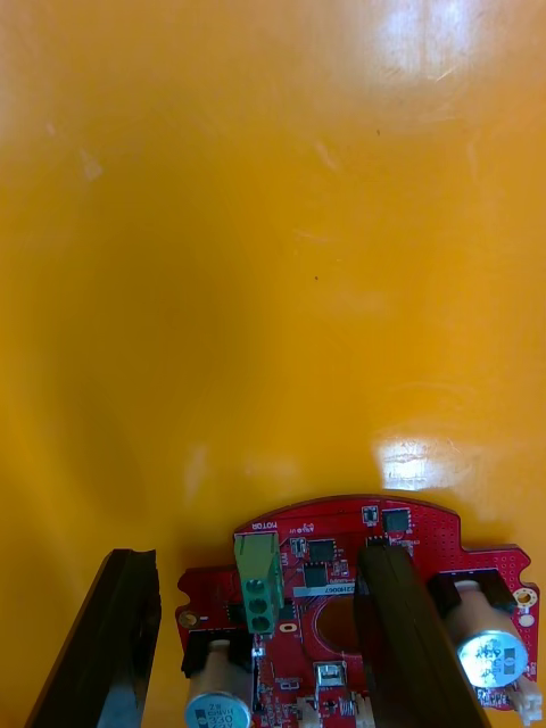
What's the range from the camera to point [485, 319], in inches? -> Point [485, 319] sits about 3.3 inches away.
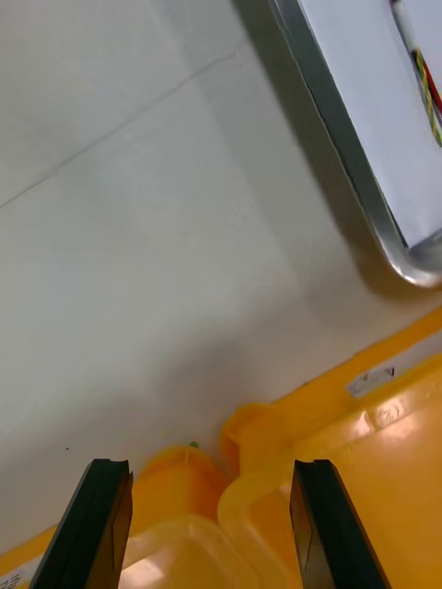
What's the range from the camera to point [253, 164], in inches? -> Point [253, 164] sits about 7.9 inches away.
